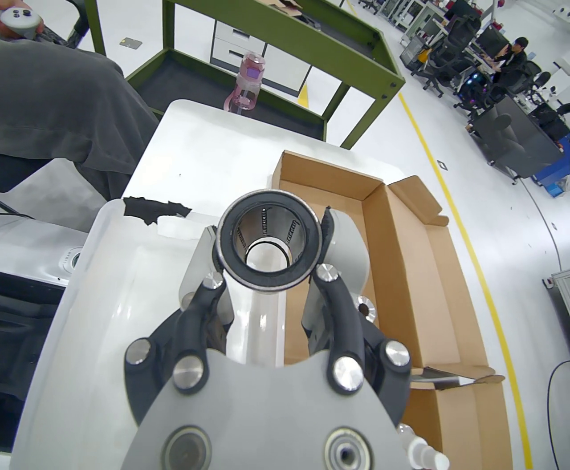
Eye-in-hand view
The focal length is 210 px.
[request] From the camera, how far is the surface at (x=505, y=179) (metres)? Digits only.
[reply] 2.64
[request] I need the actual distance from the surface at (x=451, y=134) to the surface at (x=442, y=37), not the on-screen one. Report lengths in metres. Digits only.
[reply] 1.74
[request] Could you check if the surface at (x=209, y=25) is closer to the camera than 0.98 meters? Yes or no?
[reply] No.
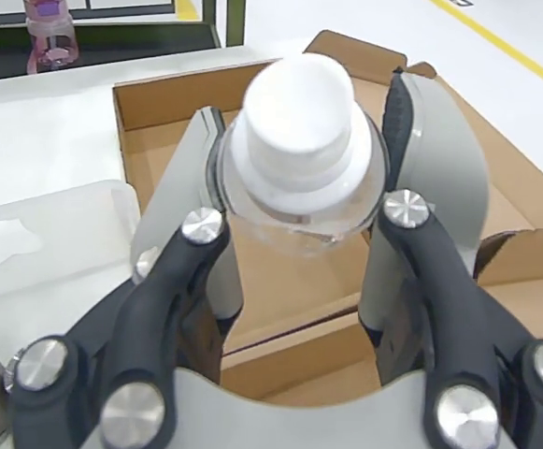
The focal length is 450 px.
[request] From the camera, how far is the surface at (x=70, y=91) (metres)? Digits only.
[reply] 0.60
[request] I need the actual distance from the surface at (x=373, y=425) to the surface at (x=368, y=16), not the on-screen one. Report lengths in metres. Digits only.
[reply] 2.26
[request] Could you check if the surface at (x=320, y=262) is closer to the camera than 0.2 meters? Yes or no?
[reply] No.
